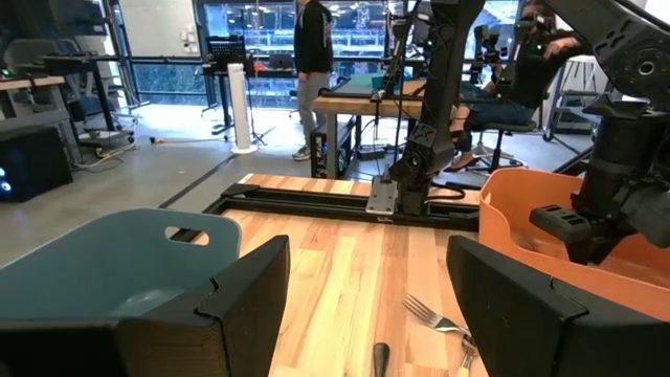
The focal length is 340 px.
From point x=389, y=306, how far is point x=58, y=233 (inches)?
92.8 inches.
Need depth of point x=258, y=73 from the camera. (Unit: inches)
142.8 inches.
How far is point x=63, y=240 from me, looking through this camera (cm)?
34.1 centimetres.
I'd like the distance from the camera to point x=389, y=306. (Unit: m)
0.420 metres.
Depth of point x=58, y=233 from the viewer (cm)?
200.4 centimetres.
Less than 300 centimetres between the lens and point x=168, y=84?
No.
